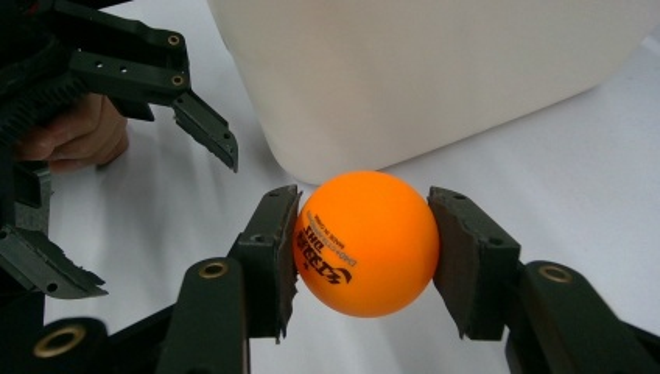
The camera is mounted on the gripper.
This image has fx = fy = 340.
- Give the 3D distance separating the ball near x=366, y=243 and the point at x=249, y=215. (in centimeters)
= 14.9
- What distance is the ball near x=366, y=243 from the camera at, in centimeters?
= 6.9
- What distance is there between the point at x=321, y=33 and the point at x=38, y=320, in centimeters?
= 21.0
- Q: distance between the point at x=419, y=309 and the point at x=346, y=17, in centimeters?
= 14.0
